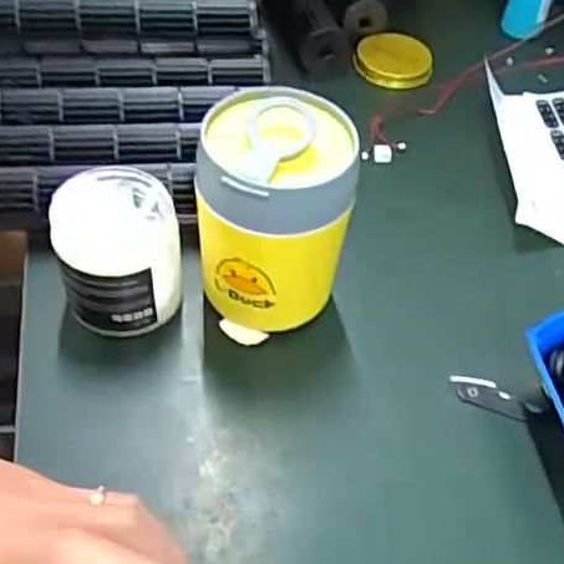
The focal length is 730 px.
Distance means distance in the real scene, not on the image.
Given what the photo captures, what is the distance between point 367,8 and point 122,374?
1.346 feet

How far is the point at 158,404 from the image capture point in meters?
0.44

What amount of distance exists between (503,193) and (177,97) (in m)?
0.26

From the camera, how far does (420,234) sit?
60.6 cm

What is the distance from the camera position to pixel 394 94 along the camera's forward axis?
690 mm

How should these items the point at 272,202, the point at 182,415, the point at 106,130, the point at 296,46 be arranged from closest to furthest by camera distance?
the point at 272,202 → the point at 182,415 → the point at 106,130 → the point at 296,46

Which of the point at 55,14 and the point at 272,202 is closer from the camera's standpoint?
the point at 272,202

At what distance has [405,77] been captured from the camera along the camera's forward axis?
0.68m

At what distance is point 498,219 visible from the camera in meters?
0.55

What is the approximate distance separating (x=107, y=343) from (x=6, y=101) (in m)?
0.22

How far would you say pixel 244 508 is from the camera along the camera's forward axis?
40.1 centimetres

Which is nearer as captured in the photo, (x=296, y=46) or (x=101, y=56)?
(x=101, y=56)

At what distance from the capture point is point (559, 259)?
545 mm

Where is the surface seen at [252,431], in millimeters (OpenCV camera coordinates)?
(-18, 90, 437)

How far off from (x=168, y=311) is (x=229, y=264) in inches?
2.83

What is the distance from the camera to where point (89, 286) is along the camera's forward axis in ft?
1.43

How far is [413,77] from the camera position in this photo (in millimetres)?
677

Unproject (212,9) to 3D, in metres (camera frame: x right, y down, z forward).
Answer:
(-0.058, -0.227, 0.616)

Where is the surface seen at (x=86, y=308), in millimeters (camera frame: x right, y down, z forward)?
(-121, 16, 453)

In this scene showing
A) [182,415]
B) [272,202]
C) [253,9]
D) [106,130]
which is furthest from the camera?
[253,9]

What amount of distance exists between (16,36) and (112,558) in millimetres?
452

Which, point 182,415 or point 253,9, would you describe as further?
point 253,9

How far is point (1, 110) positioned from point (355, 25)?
1.088 feet
